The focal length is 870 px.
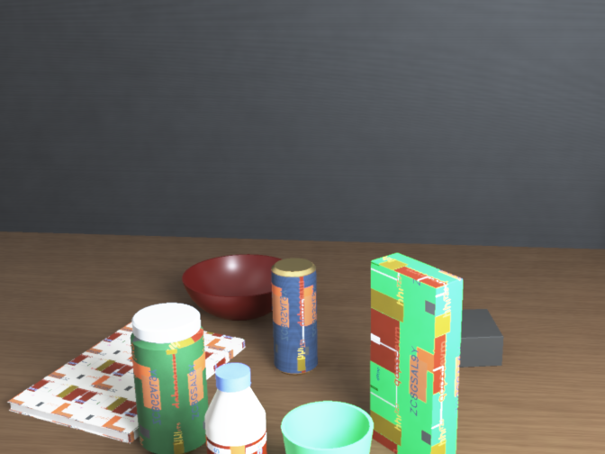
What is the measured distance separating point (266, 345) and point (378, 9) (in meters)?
0.573

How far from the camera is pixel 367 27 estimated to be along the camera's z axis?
1.380 m

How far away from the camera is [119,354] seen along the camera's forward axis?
3.579ft

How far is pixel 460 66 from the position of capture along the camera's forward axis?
1.379 m

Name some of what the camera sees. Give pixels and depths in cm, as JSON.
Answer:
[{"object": "jar", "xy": [169, 378], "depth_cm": 86.1}, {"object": "bottle", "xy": [235, 414], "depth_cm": 75.4}, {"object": "can", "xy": [294, 316], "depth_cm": 102.3}, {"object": "box", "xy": [414, 356], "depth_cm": 83.2}]

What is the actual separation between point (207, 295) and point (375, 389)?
1.108 feet

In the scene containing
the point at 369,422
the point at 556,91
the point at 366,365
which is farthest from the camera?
the point at 556,91

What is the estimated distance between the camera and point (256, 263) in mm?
1292

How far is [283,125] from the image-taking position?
1.451 meters

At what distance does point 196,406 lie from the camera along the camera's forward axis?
0.886 meters

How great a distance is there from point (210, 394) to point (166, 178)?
58.3cm

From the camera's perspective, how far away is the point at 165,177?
4.956 ft

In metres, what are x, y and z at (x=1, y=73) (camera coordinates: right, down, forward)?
(-0.510, -0.260, 1.493)

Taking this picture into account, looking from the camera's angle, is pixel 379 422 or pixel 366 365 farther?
pixel 366 365

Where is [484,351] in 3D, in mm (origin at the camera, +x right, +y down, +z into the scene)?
(221, 151, 1055)

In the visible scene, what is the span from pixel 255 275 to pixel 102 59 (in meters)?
0.470

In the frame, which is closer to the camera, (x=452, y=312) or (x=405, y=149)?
(x=452, y=312)

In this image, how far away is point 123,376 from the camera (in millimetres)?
1037
